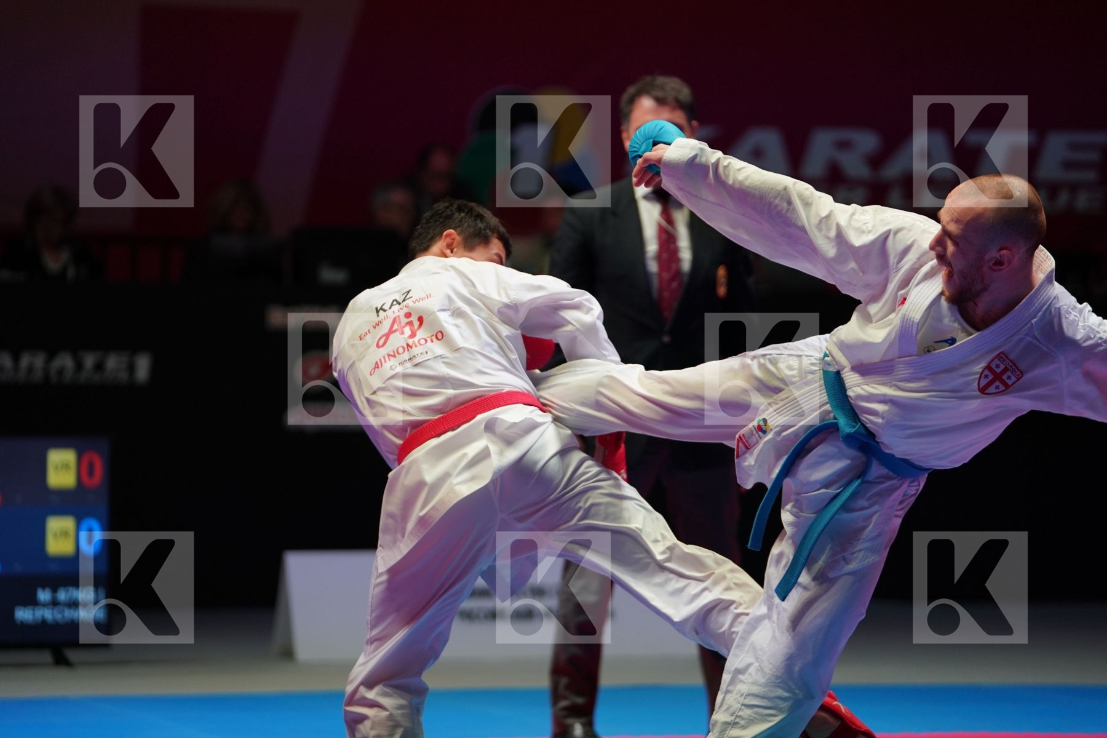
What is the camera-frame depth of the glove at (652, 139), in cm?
940.0
